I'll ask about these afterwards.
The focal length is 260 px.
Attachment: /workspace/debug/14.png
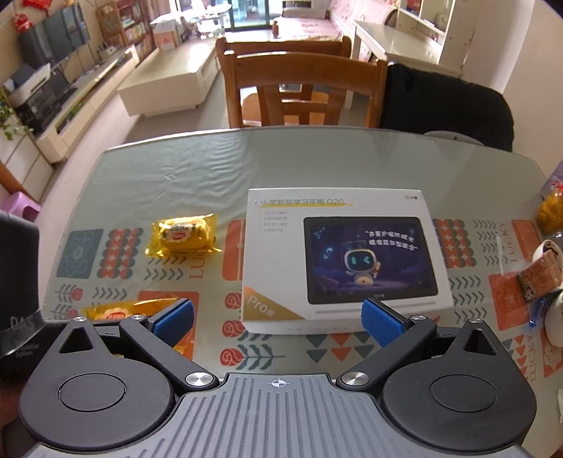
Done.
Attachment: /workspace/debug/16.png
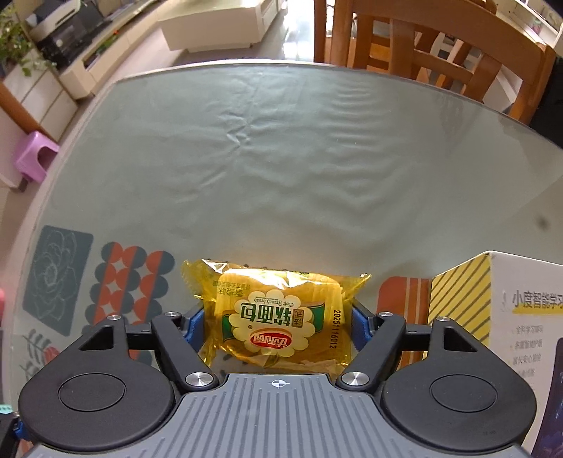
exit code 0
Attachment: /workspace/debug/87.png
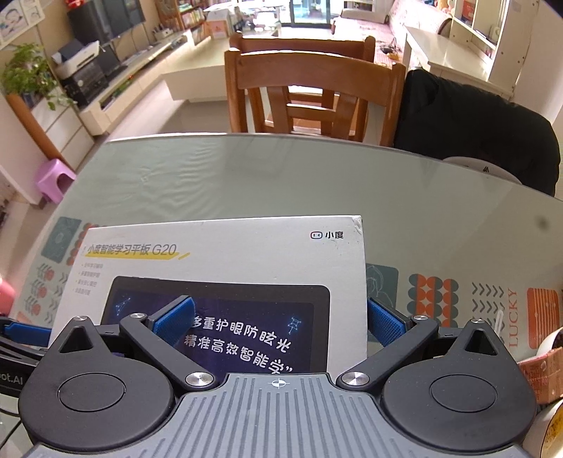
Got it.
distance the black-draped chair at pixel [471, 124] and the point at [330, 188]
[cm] 35.9 centimetres.
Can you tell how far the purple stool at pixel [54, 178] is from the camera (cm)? 149.5 centimetres.
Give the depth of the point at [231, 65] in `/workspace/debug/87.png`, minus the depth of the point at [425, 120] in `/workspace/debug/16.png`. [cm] 28.2 centimetres.
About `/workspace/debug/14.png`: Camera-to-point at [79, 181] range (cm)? 155.4 centimetres.
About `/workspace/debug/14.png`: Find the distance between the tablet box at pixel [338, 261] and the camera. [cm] 29.2 centimetres.
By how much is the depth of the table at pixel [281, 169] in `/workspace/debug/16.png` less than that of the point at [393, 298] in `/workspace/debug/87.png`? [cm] 9.6 centimetres.
